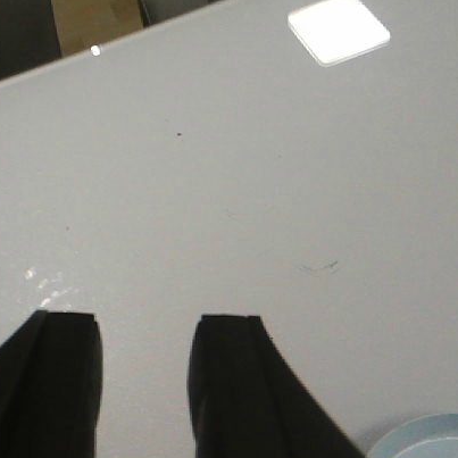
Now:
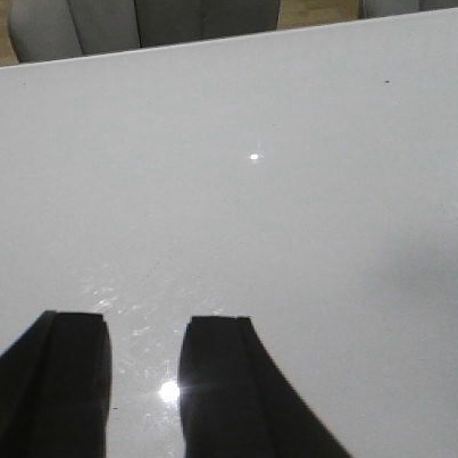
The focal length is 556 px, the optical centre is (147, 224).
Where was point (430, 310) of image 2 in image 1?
out of view
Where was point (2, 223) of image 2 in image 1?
out of view
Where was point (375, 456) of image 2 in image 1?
out of view
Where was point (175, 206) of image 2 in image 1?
out of view
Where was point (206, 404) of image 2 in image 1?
on the gripper
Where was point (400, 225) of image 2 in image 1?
hidden
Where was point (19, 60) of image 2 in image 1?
out of view
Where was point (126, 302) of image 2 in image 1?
out of view
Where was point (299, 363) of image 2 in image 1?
out of view
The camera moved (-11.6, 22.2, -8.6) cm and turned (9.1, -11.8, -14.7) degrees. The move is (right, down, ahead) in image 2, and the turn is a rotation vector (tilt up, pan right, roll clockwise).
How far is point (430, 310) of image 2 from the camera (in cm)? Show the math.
Match in image 1: out of view, so can't triangulate
Estimated depth ~ 44.4 cm
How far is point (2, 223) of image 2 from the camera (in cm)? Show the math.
Match in image 1: out of view, so can't triangulate
Estimated depth ~ 59.9 cm
